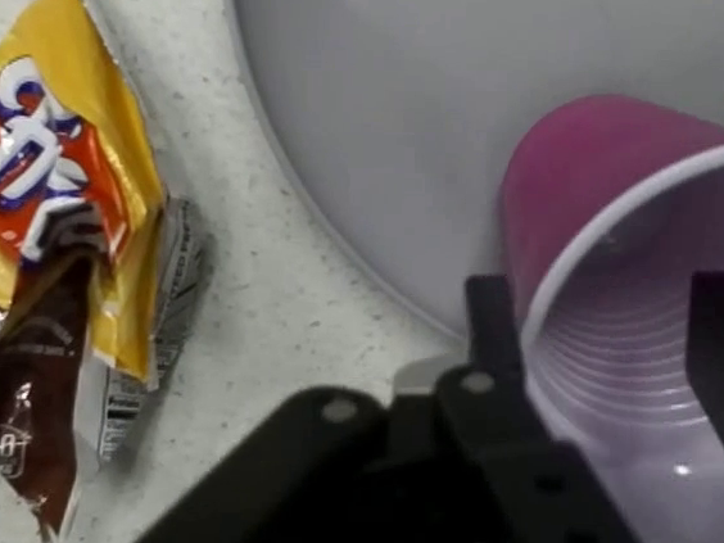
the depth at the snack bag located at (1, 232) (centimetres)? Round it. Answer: Somewhere near 27 cm.
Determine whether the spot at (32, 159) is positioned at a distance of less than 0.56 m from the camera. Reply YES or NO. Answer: YES
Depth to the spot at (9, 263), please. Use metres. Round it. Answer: The camera is 0.27 m from the spot at (9, 263).
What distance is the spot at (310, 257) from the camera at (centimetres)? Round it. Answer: Roughly 29 cm.
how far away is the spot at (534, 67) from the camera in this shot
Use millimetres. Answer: The spot at (534, 67) sits about 267 mm away.
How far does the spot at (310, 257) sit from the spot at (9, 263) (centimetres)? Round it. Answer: Estimated: 8 cm.
